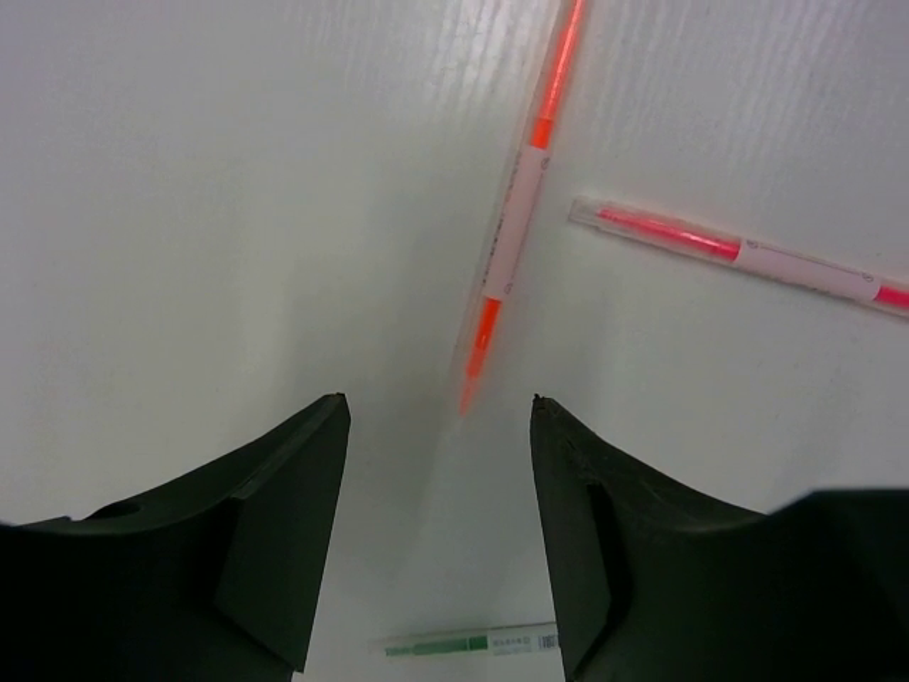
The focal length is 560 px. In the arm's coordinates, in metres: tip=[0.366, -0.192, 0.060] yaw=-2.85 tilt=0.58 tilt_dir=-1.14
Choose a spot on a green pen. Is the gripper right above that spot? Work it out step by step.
Green pen: at (476, 644)
Spot straight below the gripper: (452, 351)
Gap right in the picture ≈ 0.008 m
Gap up in the picture ≈ -0.136 m
Picture right, in the arm's axes = (cos(yaw), sin(yaw)) = (cos(-2.85), sin(-2.85)) = (-0.958, -0.287)
Picture up, in the arm's axes = (-sin(yaw), cos(yaw)) = (0.287, -0.958)
Move = gap right × picture right + gap up × picture up = 0.008 × (-0.958, -0.287) + (-0.136) × (0.287, -0.958) = (-0.047, 0.128) m
New position = tip + move = (0.366, -0.192) + (-0.047, 0.128) = (0.319, -0.064) m
Distance to move = √((-0.047)² + 0.128²) = 0.136 m
Lined up (within 0.02 m)? 0.136 ≥ 0.02, so no
